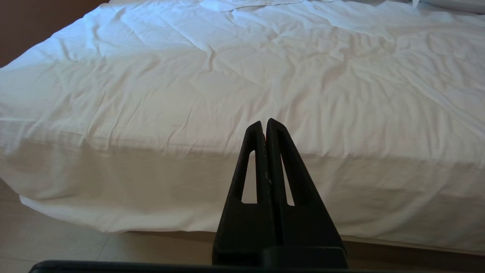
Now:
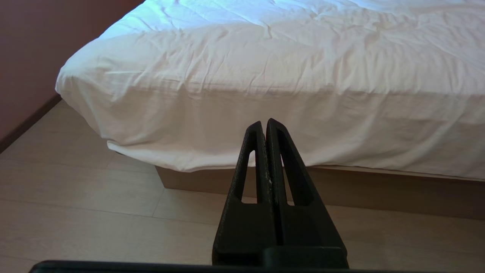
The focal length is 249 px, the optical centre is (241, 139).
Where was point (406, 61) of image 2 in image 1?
[372, 110]
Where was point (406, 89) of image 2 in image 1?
[370, 152]
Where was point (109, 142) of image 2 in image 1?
[22, 195]
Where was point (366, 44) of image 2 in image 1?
[325, 83]
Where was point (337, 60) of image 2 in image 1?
[283, 108]
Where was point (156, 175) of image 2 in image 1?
hidden
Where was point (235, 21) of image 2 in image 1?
[175, 45]
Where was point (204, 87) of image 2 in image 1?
[111, 143]
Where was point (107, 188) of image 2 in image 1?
[48, 229]
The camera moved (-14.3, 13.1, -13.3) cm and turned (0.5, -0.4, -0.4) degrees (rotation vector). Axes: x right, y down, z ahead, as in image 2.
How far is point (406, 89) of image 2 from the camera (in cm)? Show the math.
Same point in image 1: (370, 152)
Lens distortion: small
With the camera's turn undone = (370, 152) rotated by (-0.5, 0.4, 0.4) degrees = (372, 155)
Shift in y = 155 − 89 = 66 px
Pixels from centre = 155 − 139 = 16 px
Depth = (focal length × move down − pixels from centre × move ahead) / shift = (249 × 13.1 − 16 × (-13.3)) / 66 = (3261.9 − (-212.8)) / 66 = 3474.7 / 66 = 52.6 cm
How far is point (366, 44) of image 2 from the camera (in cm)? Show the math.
Same point in image 1: (325, 83)
Lens distortion: small
With the camera's turn undone = (325, 83) rotated by (-0.5, 0.4, 0.4) degrees = (327, 86)
Shift in y = 86 − 44 = 42 px
Pixels from centre = 86 − 139 = -53 px
Depth = (focal length × move down − pixels from centre × move ahead) / shift = (249 × 13.1 − (-53) × (-13.3)) / 42 = (3261.9 − 704.9) / 42 = 2557 / 42 = 60.9 cm
